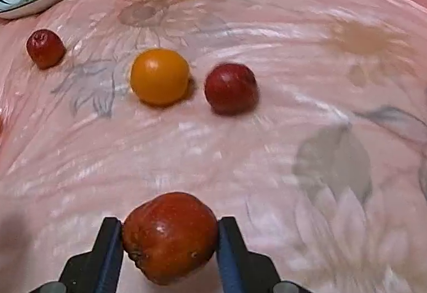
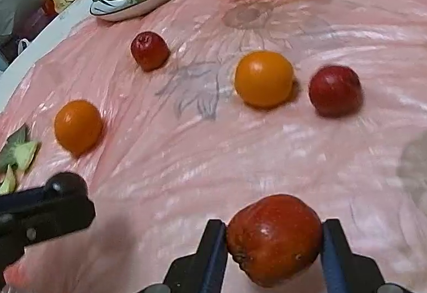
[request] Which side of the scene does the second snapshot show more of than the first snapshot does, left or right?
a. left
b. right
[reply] a.
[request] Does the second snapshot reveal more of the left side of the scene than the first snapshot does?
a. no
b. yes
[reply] b.
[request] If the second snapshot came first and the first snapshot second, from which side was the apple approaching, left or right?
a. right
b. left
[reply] a.
